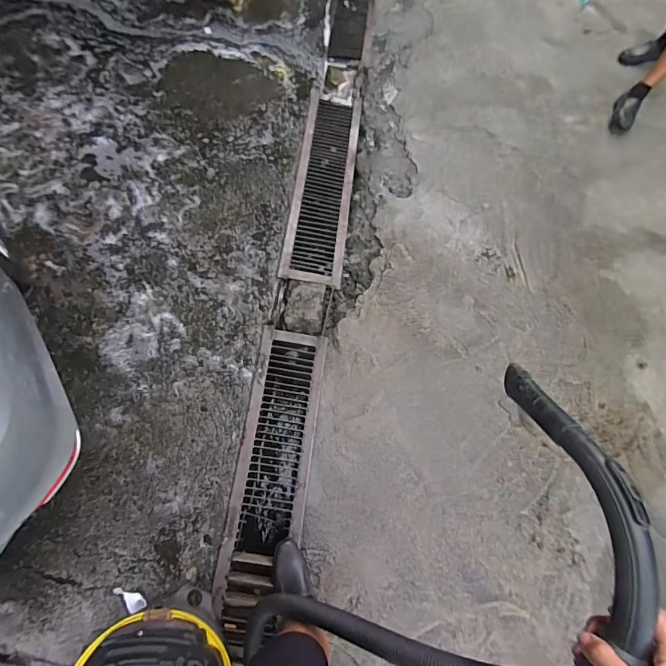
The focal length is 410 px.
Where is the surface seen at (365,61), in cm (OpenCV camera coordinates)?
(15.7, -137.4, 217.2)

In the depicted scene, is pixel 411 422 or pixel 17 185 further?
pixel 17 185

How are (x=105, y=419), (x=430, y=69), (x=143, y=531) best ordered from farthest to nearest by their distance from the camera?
(x=430, y=69), (x=105, y=419), (x=143, y=531)

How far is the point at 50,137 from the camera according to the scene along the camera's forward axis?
5.725ft

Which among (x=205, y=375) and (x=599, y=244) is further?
(x=599, y=244)

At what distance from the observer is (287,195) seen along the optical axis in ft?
5.839

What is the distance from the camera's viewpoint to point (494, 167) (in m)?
1.948

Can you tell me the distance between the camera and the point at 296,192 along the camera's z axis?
5.884 feet

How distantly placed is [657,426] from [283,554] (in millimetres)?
1328

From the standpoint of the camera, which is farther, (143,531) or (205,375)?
(205,375)

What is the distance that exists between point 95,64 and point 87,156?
1.831ft

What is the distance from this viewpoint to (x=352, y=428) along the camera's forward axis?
1398mm

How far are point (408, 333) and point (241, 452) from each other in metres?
0.720

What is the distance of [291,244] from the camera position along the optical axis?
1.691m

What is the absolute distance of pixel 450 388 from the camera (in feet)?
4.847

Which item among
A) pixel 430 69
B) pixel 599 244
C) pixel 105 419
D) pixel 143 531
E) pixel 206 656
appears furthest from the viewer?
pixel 430 69

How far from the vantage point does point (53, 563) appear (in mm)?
1128

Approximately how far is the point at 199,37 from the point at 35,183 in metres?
1.124

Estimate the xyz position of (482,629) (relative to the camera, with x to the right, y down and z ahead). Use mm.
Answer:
(424, 848, 1179)

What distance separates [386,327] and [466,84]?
1.416 meters

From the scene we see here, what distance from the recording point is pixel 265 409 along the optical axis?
1.613 meters

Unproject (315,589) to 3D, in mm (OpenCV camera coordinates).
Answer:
(-53, 752, 1183)

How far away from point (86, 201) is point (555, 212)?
6.377 feet
